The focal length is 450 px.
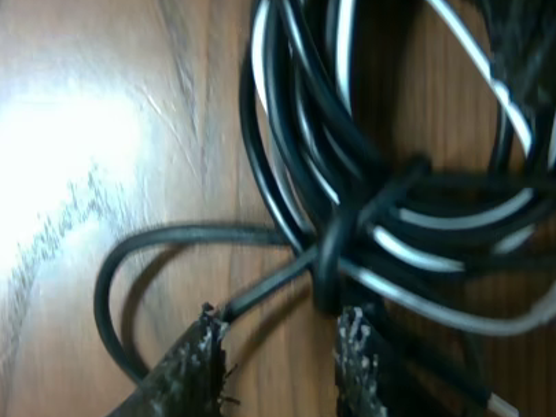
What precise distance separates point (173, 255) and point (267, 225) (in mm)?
32

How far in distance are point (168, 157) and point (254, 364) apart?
7.2cm

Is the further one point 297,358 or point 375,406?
point 297,358

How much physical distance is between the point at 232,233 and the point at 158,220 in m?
0.03

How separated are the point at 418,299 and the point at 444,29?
0.08m

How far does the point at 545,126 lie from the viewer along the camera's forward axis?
0.13 meters

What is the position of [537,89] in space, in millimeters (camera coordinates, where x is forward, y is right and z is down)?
(107, 63, -29)

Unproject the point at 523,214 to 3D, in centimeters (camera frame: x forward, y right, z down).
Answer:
(12.3, 6.8, 0.2)

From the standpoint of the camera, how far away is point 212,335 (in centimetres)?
9.3

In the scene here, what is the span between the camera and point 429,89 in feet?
0.45

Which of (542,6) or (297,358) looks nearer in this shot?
(542,6)

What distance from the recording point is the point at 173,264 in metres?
0.14

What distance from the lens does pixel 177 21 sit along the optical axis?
13.9 centimetres

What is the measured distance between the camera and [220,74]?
0.14m

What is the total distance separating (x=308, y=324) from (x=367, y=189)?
2.19 inches

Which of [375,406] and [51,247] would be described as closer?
[375,406]

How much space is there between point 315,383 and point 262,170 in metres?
0.07

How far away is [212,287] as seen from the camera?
14.4 cm

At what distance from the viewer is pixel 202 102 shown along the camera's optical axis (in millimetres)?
141

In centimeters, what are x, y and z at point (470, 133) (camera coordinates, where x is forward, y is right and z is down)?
(13.8, 6.0, -2.3)

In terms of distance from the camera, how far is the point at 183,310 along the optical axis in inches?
5.69
